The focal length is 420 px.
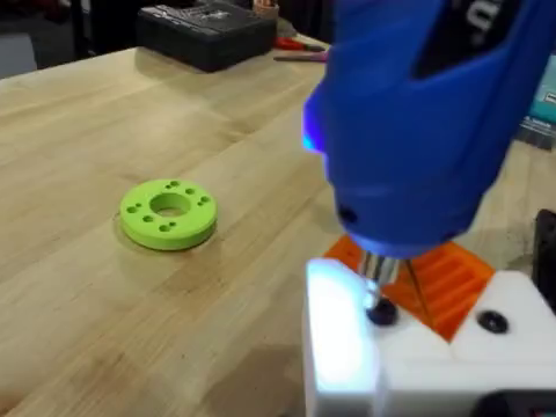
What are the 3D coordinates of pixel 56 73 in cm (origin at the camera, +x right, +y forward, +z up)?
(-32.2, 62.2, 19.6)

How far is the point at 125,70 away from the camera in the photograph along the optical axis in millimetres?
672

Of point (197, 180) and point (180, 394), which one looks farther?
point (197, 180)

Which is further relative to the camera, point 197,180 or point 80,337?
point 197,180

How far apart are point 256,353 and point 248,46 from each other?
0.629 metres

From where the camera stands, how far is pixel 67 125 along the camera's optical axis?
51.9 centimetres

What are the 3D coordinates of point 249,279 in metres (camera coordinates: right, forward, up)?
(-0.025, 0.372, -0.063)

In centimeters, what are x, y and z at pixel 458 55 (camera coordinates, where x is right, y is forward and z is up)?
(3.5, 8.0, 2.9)

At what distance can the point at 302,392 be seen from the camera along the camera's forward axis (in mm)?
297

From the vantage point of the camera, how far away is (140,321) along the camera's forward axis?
0.320 m

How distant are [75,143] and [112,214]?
0.458 feet

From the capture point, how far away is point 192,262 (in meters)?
0.377

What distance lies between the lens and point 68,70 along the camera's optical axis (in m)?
0.637

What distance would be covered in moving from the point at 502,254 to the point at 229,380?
1.112ft

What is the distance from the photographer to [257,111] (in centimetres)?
64.2

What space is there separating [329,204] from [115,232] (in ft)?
0.758

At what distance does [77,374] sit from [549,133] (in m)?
0.775

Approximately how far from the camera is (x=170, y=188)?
42.4cm

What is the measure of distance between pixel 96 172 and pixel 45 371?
0.233 m

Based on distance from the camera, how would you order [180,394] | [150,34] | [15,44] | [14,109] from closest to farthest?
[180,394], [14,109], [150,34], [15,44]

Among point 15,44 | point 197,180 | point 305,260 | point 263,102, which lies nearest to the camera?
point 305,260

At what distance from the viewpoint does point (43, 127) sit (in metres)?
0.505

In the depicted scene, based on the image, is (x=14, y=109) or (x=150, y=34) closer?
(x=14, y=109)
